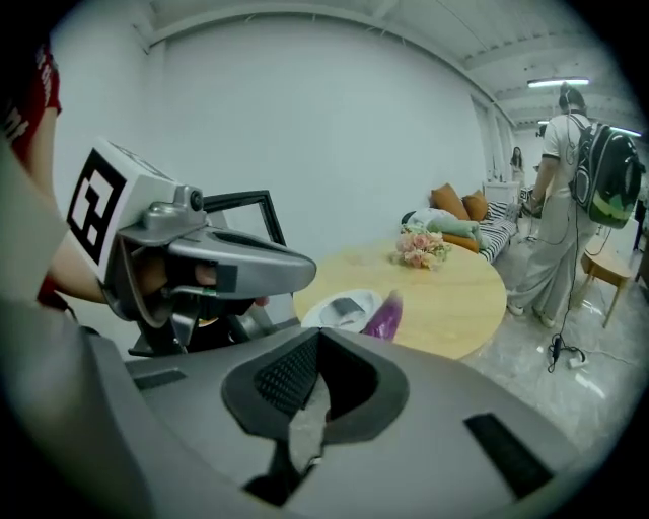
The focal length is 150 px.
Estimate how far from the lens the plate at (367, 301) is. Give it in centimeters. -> 32.2 centimeters
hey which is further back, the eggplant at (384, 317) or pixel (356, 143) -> pixel (356, 143)
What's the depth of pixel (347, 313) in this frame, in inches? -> 10.8 inches
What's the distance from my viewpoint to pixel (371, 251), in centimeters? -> 59.1 centimeters
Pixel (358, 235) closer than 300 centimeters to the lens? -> yes
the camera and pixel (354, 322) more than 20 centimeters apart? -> yes
